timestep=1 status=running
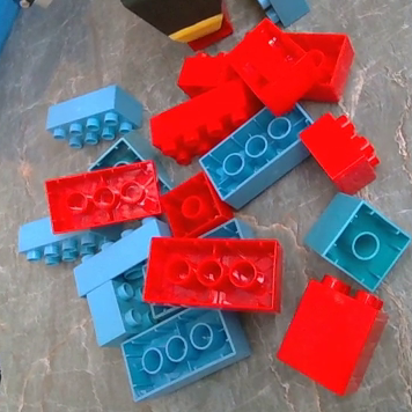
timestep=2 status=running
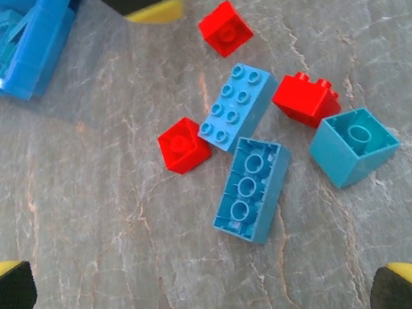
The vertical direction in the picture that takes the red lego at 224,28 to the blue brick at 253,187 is down.
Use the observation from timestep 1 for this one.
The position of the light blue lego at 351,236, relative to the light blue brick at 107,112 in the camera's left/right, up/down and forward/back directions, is 13.4 cm to the right, 7.3 cm down and 9.7 cm back.
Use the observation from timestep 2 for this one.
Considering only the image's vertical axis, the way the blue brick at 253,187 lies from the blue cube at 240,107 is down.
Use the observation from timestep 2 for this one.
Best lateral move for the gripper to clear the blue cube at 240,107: left.
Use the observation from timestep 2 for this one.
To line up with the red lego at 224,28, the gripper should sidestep right.
